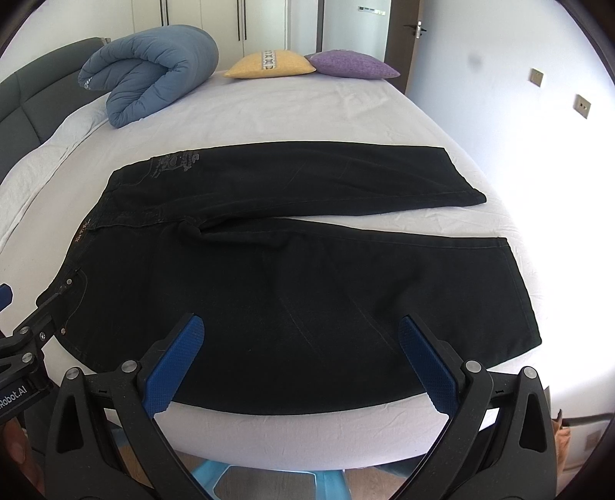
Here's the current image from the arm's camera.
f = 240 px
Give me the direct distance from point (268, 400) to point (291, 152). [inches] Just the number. 16.0
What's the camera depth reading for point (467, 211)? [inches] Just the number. 14.1
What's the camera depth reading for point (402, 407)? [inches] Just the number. 7.3
